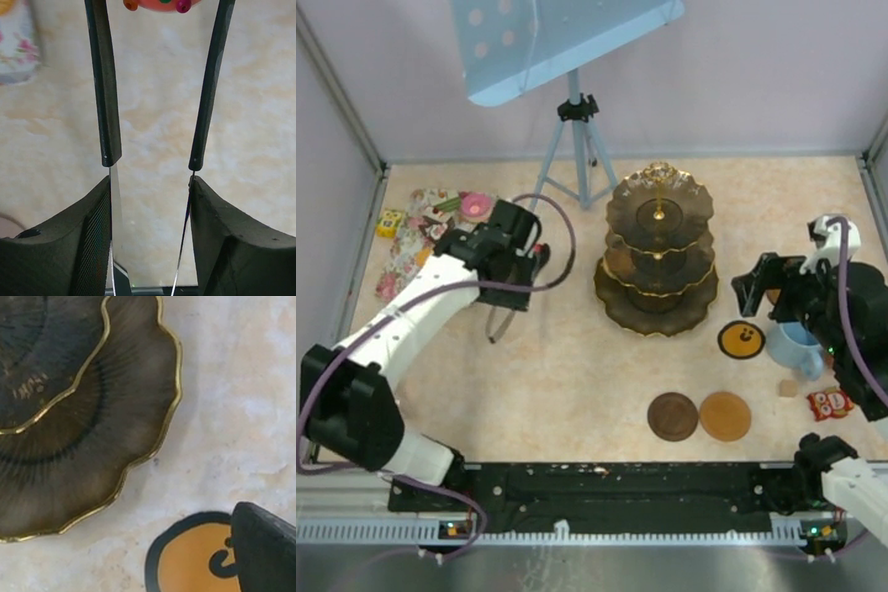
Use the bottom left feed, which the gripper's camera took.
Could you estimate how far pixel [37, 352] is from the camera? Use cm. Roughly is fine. 30 centimeters
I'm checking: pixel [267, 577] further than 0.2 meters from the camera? No
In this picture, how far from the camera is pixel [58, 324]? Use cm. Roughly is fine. 31 centimeters
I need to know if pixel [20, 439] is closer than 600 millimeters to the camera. Yes
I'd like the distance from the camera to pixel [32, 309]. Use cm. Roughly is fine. 32 centimeters
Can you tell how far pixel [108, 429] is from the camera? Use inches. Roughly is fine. 16 inches
